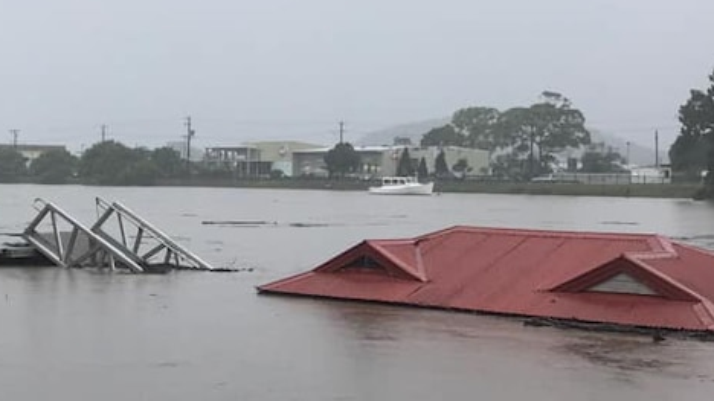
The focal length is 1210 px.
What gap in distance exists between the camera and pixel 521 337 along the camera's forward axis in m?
12.5

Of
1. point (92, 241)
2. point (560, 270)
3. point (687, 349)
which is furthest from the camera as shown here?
point (92, 241)

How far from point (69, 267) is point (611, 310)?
10.9m

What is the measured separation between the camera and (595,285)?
46.2ft

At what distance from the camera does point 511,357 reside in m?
11.2

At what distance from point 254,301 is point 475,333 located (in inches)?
166

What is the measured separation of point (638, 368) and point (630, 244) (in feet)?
15.3

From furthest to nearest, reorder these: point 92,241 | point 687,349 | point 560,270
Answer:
point 92,241, point 560,270, point 687,349

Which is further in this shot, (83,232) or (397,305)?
(83,232)

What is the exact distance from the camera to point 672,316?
13195mm

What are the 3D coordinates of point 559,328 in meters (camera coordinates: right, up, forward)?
(2.15, -1.37, 13.26)

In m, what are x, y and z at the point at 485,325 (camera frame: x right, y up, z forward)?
(1.40, -1.36, 13.46)

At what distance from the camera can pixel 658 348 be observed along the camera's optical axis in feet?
39.0

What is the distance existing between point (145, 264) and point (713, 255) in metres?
9.88

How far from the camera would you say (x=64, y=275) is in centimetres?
1966

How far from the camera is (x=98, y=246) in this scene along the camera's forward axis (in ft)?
70.8

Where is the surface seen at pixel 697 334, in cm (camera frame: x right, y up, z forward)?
(345, -136, 1273)

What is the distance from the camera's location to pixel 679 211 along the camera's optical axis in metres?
74.6

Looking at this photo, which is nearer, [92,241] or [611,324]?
[611,324]

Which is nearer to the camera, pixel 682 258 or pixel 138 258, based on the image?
pixel 682 258

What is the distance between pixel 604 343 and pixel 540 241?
3.80 metres

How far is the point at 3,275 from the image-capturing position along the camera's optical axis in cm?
1929

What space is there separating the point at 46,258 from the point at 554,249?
1021 centimetres
